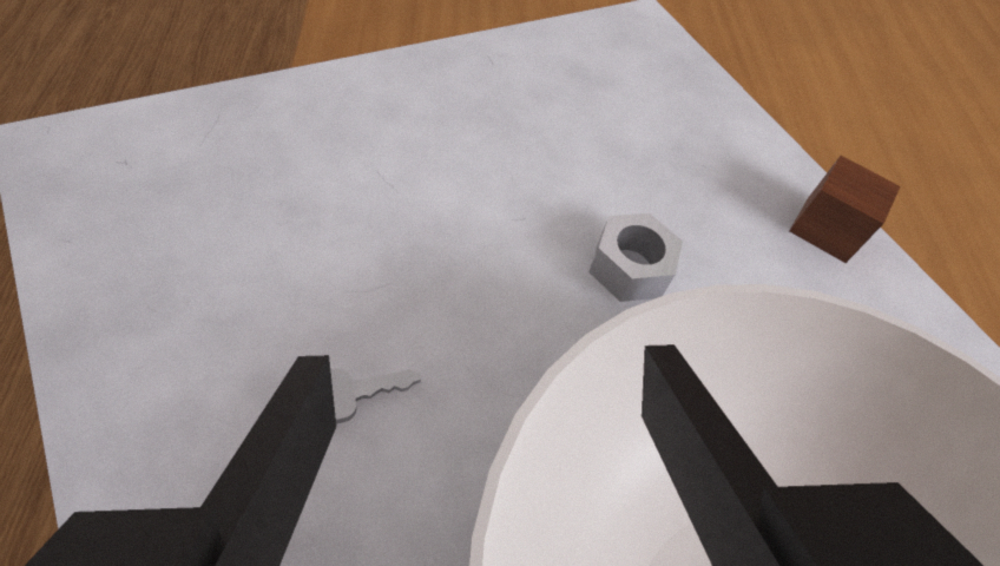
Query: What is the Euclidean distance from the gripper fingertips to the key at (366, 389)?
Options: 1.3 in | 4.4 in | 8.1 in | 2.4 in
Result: 4.4 in
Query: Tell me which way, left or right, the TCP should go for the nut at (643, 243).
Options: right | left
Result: right
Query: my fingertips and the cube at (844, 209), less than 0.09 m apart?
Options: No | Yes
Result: No
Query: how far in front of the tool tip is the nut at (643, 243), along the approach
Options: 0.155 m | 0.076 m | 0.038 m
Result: 0.155 m
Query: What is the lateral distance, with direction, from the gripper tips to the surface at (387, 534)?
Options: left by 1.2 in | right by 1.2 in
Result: left by 1.2 in
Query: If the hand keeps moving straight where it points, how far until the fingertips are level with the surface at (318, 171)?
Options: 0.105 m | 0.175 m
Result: 0.175 m
